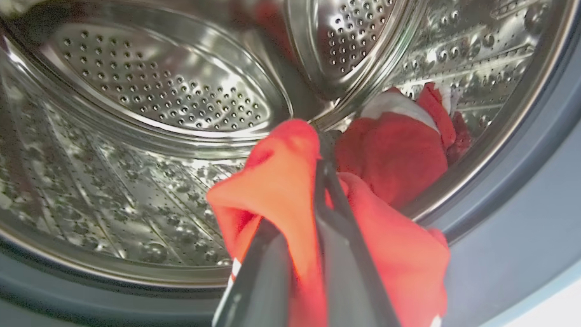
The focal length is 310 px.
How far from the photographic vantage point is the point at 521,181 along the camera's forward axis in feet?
0.656

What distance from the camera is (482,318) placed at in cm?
18.2

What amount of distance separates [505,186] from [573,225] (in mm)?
51

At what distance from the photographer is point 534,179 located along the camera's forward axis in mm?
192

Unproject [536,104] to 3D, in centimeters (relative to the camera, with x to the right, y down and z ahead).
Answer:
(17.5, -4.2, 20.6)

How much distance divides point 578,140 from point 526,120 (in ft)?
0.152

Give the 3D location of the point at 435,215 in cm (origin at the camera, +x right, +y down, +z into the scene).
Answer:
(11.7, 4.3, 24.6)

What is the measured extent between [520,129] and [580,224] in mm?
81

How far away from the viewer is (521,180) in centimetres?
20.0

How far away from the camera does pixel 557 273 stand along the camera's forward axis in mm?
164

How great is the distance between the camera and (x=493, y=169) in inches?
8.89

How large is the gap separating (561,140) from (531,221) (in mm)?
55

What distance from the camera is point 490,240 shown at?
203 mm

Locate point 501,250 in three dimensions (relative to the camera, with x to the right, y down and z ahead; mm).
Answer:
(138, 58, 195)

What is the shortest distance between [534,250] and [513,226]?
19mm

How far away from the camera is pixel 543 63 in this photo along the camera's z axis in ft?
0.669

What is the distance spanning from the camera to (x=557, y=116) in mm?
186

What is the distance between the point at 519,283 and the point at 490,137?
0.390 feet
